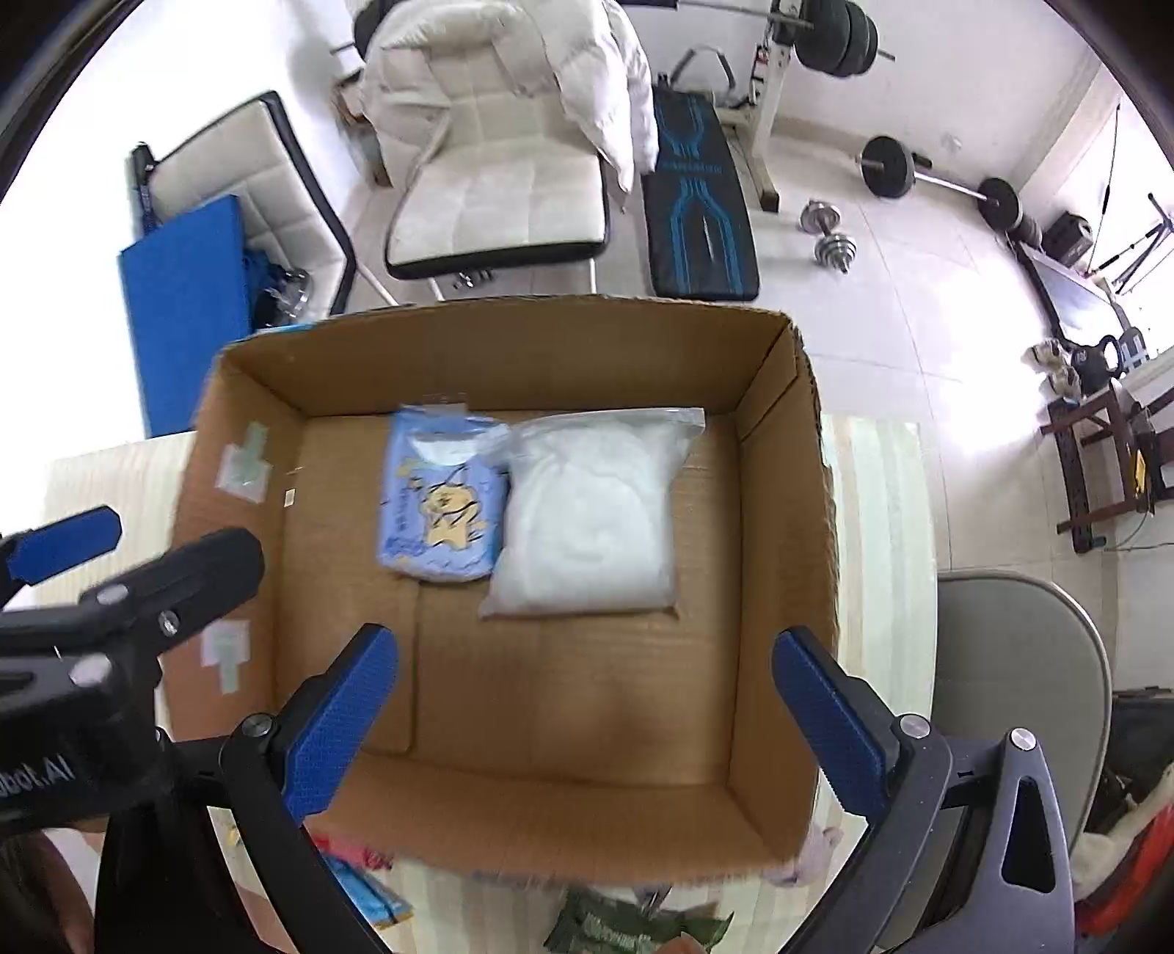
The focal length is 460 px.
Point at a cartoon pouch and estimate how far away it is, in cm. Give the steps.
Position in the image: (442, 505)
Edges: (434, 581), (453, 408)
Size in pixels = √((453 - 434)² + (581 - 408)²) = 174 px
Real size ≈ 10.1 cm
Distance from the camera = focal length · real size / size in pixels = 460 · 10.1 / 174 = 26.7 cm
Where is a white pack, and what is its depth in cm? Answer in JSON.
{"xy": [588, 521], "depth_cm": 21.6}
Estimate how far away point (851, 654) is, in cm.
25.5
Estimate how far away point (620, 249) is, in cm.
109.4
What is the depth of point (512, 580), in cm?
22.0
